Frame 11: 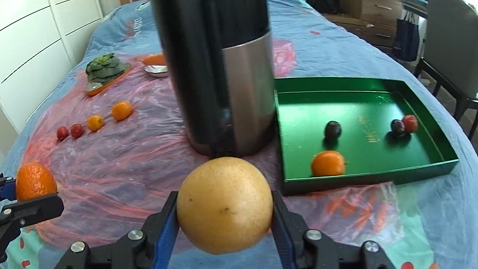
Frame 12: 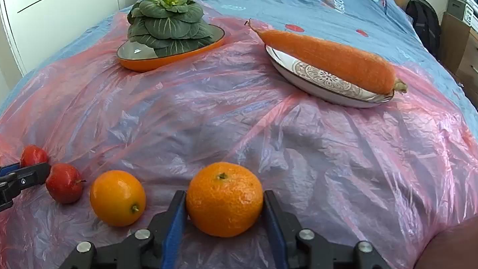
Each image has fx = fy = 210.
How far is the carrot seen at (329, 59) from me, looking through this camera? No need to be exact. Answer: 21cm
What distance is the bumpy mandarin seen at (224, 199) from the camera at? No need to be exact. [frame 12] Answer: 10cm
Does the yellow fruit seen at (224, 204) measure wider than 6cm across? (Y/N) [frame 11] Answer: N
